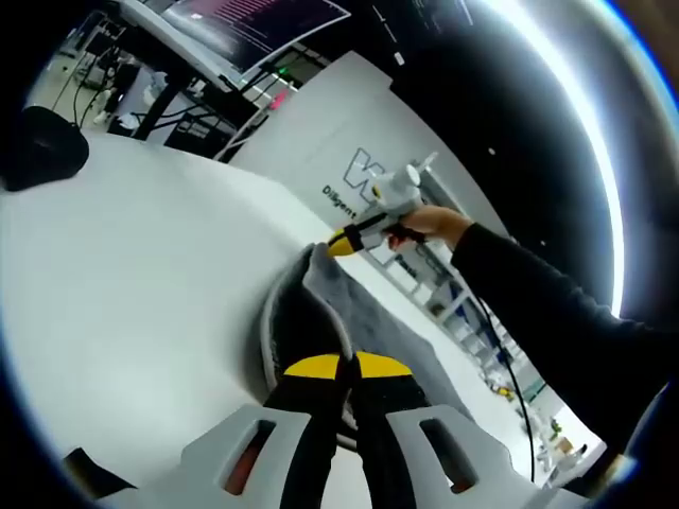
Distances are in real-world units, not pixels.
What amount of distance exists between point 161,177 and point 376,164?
2.782m

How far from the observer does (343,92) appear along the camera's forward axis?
2.298 metres

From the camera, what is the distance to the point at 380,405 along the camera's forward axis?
0.214 ft

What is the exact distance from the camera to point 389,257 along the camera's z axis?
101.92 inches

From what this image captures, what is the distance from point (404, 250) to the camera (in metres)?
2.960

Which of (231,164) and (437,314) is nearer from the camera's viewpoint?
(231,164)

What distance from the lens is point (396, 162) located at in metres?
2.690

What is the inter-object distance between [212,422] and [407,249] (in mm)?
3043

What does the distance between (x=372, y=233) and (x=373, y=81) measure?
2961mm

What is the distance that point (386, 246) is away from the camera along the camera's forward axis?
2.544m

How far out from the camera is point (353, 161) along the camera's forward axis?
264.0 cm

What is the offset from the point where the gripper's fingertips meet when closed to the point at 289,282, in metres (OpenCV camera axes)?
(-0.044, -0.026, 0.064)

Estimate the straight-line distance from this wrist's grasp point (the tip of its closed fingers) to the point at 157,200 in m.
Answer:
0.183

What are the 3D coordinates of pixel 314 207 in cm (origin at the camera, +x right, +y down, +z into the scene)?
(-35.3, -56.9, 272.6)

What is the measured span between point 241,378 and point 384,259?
100.69 inches

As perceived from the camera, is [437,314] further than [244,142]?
Yes

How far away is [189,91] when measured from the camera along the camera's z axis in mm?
1332

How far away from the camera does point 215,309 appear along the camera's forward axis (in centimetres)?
12.0

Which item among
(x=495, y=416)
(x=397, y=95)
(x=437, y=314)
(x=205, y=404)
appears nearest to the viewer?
(x=205, y=404)

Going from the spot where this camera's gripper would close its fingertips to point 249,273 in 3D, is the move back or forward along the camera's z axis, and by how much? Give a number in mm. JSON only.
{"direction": "forward", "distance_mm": 65}

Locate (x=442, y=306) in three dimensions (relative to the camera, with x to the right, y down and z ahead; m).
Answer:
(1.530, 0.820, 3.153)

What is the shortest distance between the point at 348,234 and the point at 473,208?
3.248m

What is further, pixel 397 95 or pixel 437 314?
pixel 437 314

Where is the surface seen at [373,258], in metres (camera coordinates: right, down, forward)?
(0.352, 0.053, 2.567)

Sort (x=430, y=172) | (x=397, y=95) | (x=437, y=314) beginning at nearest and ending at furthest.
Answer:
(x=430, y=172) < (x=397, y=95) < (x=437, y=314)

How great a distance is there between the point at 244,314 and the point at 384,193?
0.915ft

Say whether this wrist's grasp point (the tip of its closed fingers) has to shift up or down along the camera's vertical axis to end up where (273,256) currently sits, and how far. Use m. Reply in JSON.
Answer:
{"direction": "up", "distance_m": 0.047}
